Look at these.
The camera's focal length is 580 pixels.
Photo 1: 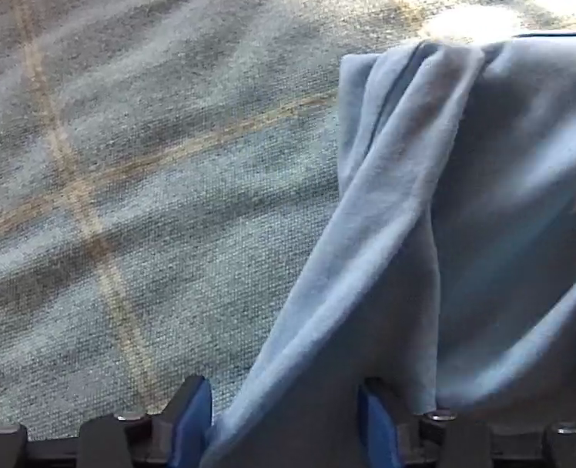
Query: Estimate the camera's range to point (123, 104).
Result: 21.4 cm
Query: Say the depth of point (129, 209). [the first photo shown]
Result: 19.5 cm
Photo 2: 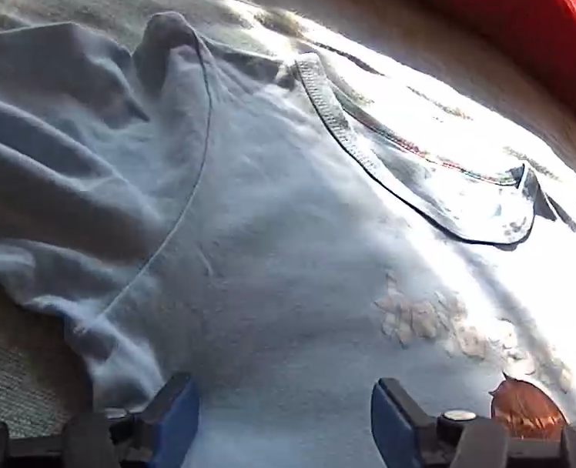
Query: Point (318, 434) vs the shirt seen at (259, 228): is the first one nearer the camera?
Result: Yes
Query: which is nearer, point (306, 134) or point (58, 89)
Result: Point (58, 89)
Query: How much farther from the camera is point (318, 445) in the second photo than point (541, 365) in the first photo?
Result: 2.3 cm
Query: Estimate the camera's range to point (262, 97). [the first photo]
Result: 21.2 cm
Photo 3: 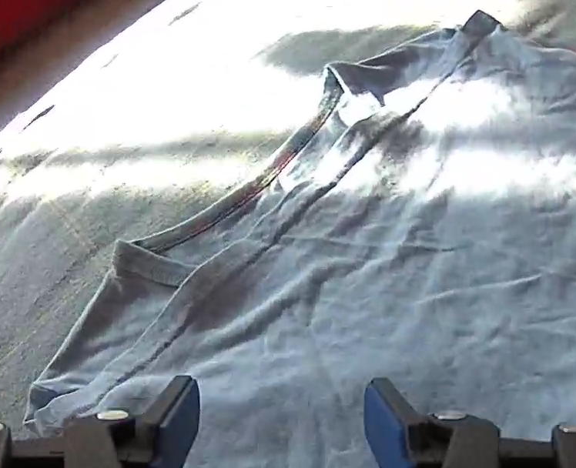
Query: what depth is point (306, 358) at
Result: 25.2 cm
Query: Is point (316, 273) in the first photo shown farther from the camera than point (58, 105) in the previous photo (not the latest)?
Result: No
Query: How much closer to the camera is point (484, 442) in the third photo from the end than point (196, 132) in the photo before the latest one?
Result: 13.5 cm
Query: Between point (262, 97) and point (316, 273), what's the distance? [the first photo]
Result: 9.0 cm
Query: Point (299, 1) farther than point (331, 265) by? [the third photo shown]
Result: 22.6 cm
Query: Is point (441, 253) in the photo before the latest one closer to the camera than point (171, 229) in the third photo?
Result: Yes
